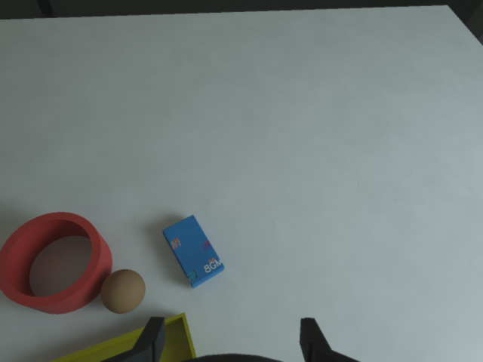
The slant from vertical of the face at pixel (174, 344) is 90 degrees.
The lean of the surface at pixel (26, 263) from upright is 0 degrees.
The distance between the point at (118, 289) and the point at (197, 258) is 86mm.
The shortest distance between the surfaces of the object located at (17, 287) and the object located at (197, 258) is 60mm.
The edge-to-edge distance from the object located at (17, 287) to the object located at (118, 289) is 5mm.
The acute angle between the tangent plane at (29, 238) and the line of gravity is 0 degrees.
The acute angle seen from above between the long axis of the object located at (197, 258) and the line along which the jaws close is 57 degrees.
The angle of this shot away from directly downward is 31 degrees.
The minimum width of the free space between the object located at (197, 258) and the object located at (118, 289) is 41mm.
